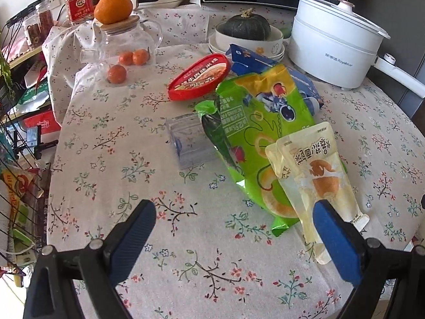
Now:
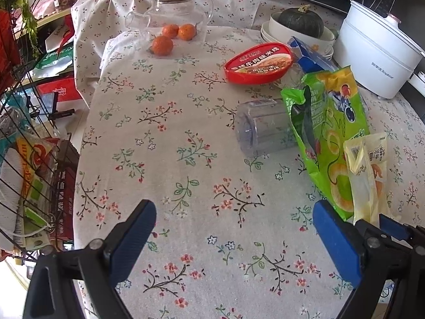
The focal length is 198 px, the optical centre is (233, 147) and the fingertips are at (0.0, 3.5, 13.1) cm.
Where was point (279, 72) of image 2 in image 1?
[212, 83]
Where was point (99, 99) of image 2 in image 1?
[65, 131]
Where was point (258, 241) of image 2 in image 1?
[190, 249]
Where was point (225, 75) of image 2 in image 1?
[168, 94]
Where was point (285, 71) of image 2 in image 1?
[220, 81]
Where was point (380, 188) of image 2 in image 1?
[336, 184]
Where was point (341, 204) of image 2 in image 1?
[279, 210]
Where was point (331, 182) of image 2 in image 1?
[263, 189]
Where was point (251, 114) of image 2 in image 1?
[172, 130]
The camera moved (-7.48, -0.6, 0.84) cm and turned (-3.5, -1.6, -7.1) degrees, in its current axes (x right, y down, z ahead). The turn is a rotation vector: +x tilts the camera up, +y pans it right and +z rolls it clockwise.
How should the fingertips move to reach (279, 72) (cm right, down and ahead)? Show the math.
Match in image 1: (212, 83)
Lens distortion: too large to triangulate
Depth ≈ 26.1 cm
Right of the camera ≈ 6.5 cm
Down from the camera ≈ -10.6 cm
From the fingertips = (right, down, depth) − fingertips = (6.5, -10.6, 26.1) − (0.0, 3.5, 13.1) = (6.5, -14.1, 13.0) cm
Between the fingers? no
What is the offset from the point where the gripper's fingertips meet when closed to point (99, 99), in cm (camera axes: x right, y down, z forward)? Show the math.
Match in image 1: (65, 131)
Lens distortion: too large to triangulate
Depth ≈ 25.0 cm
Right of the camera ≈ -20.9 cm
Down from the camera ≈ -7.4 cm
From the fingertips = (right, down, depth) − fingertips = (-20.9, -7.4, 25.0) − (0.0, 3.5, 13.1) = (-20.9, -10.9, 11.9) cm
Between the fingers? no
